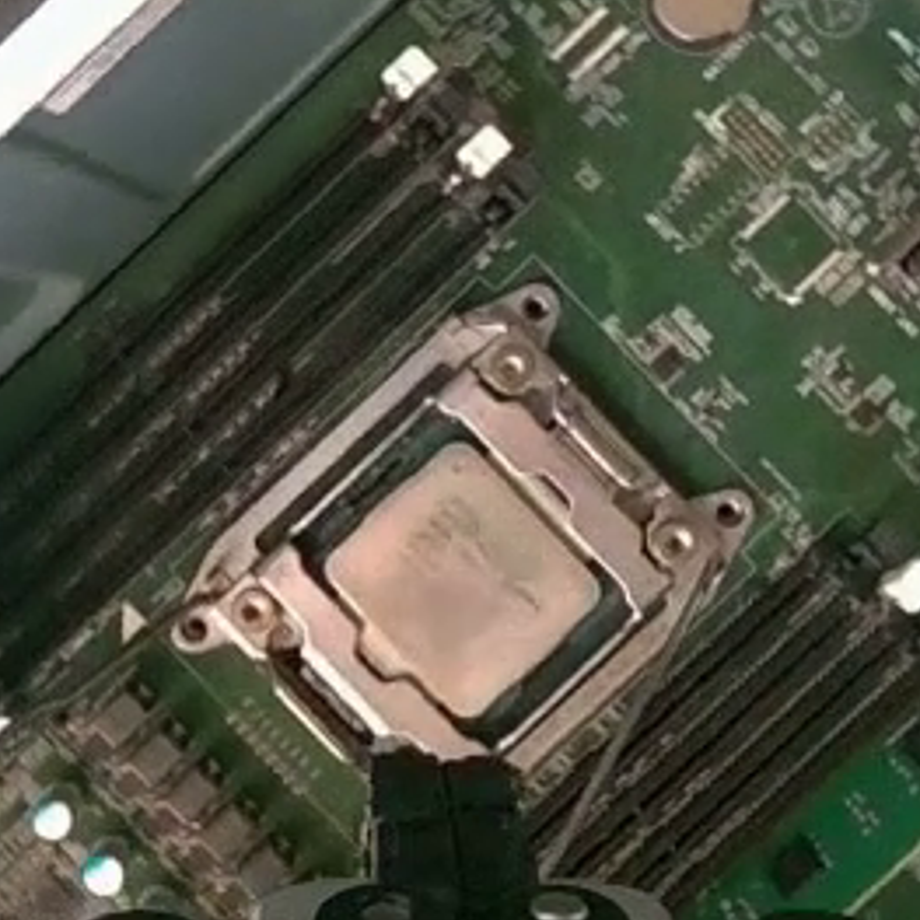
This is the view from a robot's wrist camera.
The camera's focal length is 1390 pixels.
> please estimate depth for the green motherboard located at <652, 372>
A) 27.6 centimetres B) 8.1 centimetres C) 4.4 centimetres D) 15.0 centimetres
A)
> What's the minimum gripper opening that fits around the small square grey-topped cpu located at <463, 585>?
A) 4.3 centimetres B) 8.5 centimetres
A)
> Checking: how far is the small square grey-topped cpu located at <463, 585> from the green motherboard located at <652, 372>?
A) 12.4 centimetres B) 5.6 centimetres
B)
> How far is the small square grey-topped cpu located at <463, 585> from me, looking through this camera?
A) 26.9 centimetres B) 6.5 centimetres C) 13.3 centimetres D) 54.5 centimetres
A)
